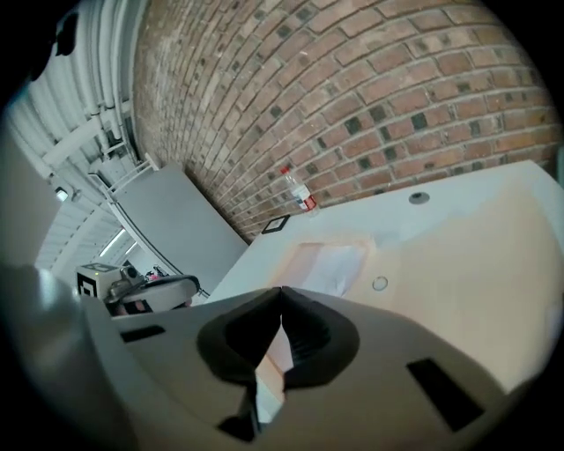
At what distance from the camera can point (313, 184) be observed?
0.509 meters

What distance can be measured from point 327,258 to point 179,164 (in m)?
1.290

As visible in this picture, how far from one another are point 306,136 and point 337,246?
14.27 inches

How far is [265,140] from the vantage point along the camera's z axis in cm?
46.9

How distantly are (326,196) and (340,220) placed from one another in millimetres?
136

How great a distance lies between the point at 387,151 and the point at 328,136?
18.4 centimetres

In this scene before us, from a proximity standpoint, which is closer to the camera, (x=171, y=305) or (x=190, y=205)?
(x=171, y=305)

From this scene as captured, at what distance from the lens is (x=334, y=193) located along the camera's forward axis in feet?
1.601

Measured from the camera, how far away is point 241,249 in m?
1.034

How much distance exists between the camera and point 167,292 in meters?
0.123

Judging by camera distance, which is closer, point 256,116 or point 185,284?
point 185,284

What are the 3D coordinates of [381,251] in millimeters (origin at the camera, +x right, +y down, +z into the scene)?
(216, 62, 244)

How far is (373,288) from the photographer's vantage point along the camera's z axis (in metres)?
0.198

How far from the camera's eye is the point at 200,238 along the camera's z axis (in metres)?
0.843

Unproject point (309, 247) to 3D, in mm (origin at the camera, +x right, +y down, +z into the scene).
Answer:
(92, 77, 413)

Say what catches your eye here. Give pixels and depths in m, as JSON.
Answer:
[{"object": "paper", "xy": [339, 265], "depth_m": 0.288}]

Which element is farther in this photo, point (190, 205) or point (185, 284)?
point (190, 205)

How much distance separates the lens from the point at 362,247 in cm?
28.6
